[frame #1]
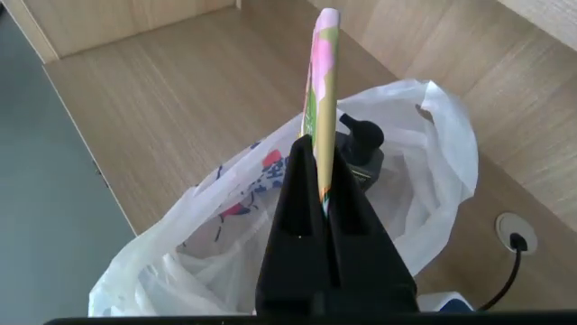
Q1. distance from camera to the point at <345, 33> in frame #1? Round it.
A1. Approximately 51 cm

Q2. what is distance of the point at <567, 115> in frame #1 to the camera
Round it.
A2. Approximately 33 cm

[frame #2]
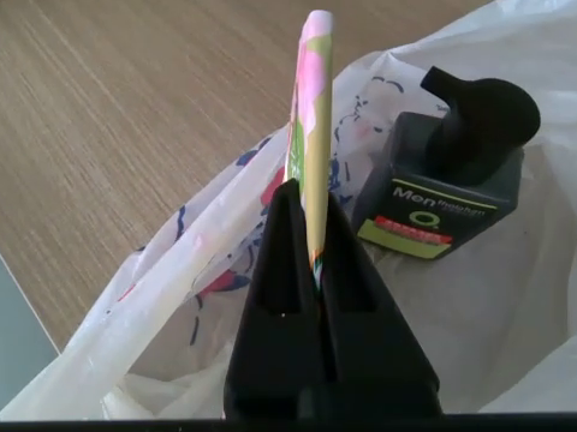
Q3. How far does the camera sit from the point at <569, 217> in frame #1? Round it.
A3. Approximately 39 cm

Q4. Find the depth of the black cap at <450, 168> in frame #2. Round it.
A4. Approximately 17 cm

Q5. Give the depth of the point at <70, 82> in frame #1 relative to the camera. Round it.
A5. Approximately 40 cm

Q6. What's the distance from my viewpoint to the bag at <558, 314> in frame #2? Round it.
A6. Approximately 25 cm

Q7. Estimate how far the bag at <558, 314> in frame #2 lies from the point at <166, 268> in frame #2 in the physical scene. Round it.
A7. Approximately 24 cm

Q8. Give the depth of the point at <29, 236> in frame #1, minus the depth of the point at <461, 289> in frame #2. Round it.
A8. 65 cm

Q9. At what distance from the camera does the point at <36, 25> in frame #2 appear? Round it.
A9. Approximately 30 cm

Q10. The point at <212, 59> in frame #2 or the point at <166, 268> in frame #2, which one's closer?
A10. The point at <166, 268> in frame #2

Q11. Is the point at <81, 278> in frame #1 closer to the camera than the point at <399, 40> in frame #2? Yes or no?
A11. No

